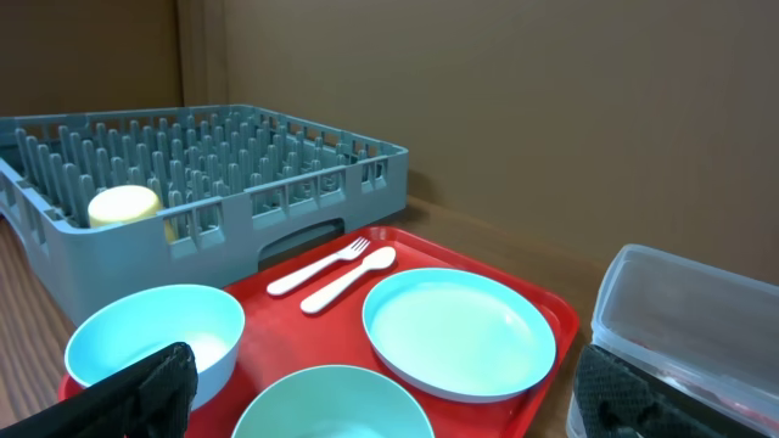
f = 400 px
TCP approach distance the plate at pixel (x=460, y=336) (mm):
232
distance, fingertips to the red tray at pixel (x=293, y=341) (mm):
293
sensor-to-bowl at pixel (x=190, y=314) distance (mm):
344
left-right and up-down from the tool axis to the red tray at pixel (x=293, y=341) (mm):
86 left and 184 down
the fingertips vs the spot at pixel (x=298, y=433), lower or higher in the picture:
higher
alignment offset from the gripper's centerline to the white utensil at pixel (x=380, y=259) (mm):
9 left and 182 down
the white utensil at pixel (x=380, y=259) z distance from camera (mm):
496
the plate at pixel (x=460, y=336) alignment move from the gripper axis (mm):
72 right and 195 down
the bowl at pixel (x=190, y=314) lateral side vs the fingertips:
left
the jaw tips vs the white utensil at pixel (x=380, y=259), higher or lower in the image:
lower
